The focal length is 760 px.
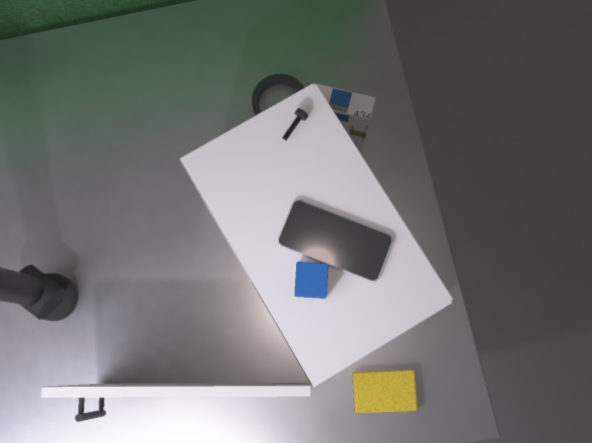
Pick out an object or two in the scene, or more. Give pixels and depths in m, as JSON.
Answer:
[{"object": "phone", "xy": [335, 241], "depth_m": 1.021}, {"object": "cube", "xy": [311, 280], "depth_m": 0.977}, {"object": "bolt", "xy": [300, 116], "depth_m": 1.050}, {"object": "sponge", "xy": [384, 391], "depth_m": 1.240}]

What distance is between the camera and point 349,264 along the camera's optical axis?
1.015 meters

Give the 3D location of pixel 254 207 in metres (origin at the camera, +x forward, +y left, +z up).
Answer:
(1.039, 0.057, 0.019)

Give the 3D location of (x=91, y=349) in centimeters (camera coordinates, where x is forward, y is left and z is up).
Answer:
(128.4, 34.3, -21.5)

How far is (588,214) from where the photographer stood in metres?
2.242

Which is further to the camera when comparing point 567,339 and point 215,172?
point 567,339

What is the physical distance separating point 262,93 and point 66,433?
2.198 feet

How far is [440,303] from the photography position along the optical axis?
1.012 metres

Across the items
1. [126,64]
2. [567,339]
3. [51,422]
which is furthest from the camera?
[567,339]

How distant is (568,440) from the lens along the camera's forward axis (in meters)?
2.117

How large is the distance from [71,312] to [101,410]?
19.6 cm

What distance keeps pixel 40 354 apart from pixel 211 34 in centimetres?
63.9

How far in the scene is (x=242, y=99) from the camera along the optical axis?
1.369 meters

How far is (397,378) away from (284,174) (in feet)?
1.370

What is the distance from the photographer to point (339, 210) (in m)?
1.037

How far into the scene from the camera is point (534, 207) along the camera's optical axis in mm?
2247

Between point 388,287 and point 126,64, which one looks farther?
point 126,64

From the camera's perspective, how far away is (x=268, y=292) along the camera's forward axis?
3.334ft
